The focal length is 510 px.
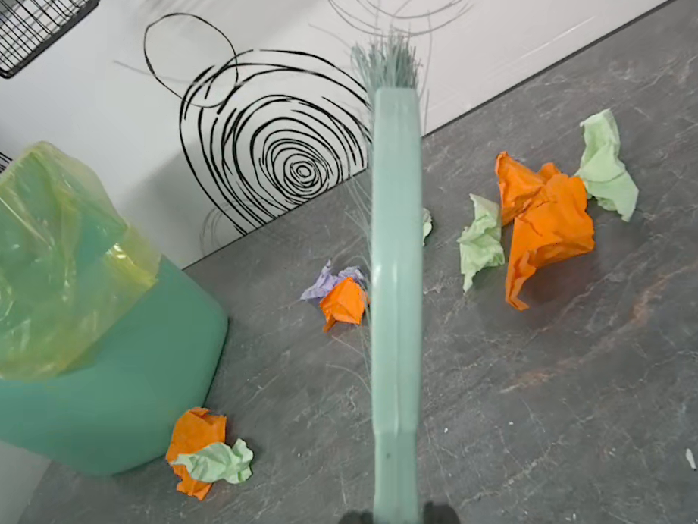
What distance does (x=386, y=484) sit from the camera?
8.8cm

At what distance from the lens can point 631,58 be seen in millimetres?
426

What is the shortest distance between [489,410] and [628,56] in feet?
1.07

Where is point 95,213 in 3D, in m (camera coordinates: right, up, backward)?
(-0.237, 0.044, -0.506)

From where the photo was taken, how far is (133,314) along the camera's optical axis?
50.0 cm

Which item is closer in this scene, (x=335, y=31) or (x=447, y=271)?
(x=447, y=271)

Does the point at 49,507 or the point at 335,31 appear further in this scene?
the point at 49,507

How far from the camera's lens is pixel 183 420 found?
1.693ft

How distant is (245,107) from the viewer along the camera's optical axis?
2.225 ft

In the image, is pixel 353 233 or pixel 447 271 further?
pixel 353 233

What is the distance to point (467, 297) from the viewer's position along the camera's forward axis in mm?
395

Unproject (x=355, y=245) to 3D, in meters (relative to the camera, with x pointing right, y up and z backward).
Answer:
(0.009, 0.017, -0.547)

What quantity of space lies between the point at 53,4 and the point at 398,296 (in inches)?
24.16

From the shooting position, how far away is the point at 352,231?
570 mm

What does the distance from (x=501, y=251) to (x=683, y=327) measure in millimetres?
136

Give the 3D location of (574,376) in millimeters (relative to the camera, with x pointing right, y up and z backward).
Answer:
(136, -64, -296)

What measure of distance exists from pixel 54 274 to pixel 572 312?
1.374 ft

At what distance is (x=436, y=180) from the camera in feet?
1.70

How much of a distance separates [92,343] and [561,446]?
1.274 ft

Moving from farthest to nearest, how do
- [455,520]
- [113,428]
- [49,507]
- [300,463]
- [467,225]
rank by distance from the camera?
[49,507]
[113,428]
[467,225]
[300,463]
[455,520]

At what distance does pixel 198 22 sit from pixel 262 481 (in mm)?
478

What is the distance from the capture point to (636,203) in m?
0.34

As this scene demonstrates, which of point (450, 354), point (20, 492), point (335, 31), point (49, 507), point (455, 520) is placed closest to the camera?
point (455, 520)
